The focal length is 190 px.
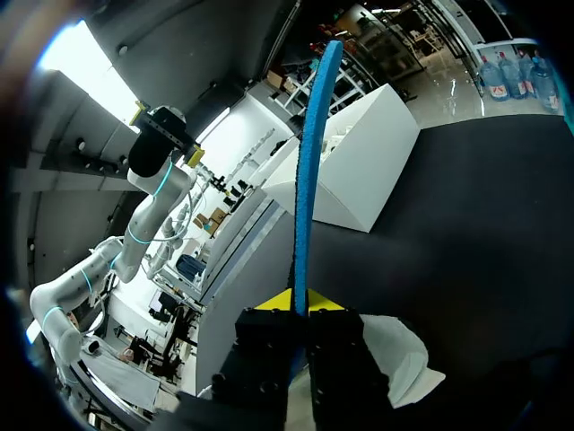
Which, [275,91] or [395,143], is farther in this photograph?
[275,91]

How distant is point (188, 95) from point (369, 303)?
478.9cm

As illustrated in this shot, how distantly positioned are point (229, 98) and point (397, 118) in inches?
193.56

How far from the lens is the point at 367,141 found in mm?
278

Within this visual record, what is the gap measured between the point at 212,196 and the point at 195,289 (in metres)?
2.638

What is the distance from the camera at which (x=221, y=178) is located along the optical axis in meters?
1.404

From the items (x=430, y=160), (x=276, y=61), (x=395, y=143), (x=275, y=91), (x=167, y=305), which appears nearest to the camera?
(x=430, y=160)

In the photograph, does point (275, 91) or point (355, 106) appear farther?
point (275, 91)

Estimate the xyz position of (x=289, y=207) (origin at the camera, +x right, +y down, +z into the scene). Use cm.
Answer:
(-3.4, -4.0, 57.0)

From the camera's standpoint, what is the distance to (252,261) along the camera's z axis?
675 millimetres

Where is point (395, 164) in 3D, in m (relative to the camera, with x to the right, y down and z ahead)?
(0.181, -0.108, 0.318)

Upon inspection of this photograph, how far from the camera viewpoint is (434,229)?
207 millimetres

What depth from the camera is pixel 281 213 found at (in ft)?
2.543

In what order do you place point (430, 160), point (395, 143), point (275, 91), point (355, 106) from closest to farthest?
point (430, 160) → point (395, 143) → point (355, 106) → point (275, 91)

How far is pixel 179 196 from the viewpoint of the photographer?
15.87 inches

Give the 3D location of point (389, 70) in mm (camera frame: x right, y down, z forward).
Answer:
(2267, -3828, 3244)

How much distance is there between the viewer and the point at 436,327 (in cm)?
13.2

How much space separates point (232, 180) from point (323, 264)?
12.910ft

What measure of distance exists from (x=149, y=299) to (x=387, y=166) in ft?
18.426

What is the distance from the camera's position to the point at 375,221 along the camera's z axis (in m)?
0.314

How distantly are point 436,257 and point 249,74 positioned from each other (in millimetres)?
5327

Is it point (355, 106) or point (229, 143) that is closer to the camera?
point (355, 106)

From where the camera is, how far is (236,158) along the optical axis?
163.39 inches
